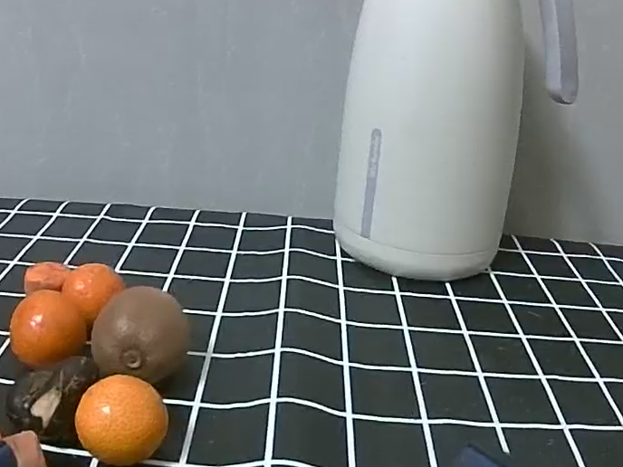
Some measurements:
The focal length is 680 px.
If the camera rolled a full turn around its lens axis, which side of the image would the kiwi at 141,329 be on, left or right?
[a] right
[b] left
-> b
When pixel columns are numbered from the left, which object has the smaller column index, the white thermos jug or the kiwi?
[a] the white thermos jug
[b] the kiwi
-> b
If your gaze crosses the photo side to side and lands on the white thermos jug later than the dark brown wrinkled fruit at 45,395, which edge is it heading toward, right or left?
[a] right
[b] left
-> a
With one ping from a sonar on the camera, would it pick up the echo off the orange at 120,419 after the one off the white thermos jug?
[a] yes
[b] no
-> b
